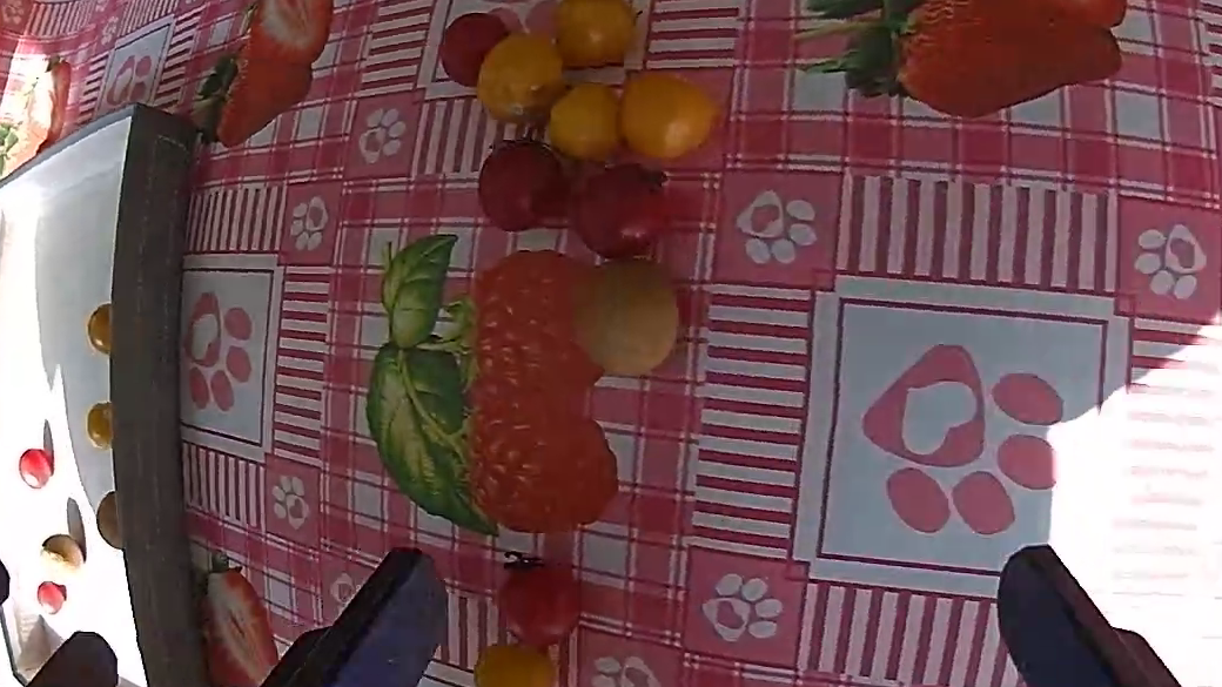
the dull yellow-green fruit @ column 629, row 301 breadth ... 1 inch.
